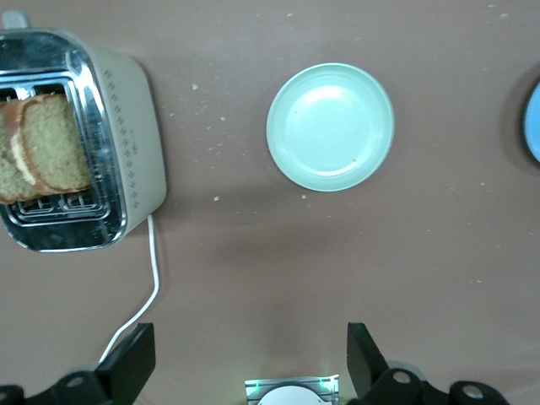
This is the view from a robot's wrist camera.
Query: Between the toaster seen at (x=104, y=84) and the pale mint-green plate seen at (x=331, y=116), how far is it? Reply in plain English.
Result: Roughly 32.6 cm in a straight line.
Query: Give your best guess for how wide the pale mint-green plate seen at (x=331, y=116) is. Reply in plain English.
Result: Around 20.0 cm, I'd say.
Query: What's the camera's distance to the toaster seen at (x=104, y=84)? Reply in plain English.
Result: 36.3 cm or so.
